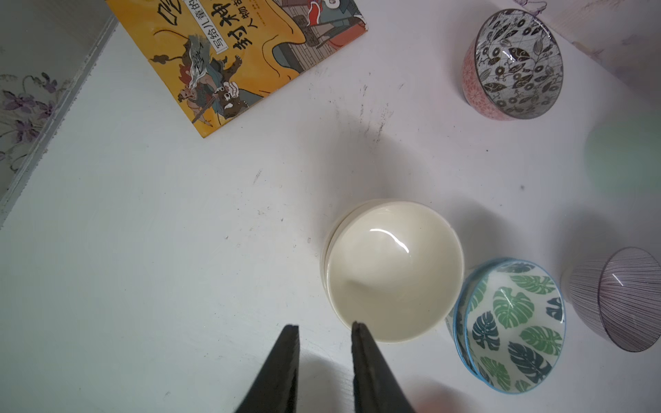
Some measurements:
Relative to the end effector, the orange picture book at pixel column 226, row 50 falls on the left.
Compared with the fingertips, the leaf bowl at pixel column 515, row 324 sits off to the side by twenty-two centimetres to the right.
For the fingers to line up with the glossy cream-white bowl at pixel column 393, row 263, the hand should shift seven centimetres to the right.
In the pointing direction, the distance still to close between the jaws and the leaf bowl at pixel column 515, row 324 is twelve centimetres.
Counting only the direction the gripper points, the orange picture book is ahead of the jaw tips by twenty-two centimetres.
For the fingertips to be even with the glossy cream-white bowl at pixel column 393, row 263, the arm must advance thirteen centimetres.
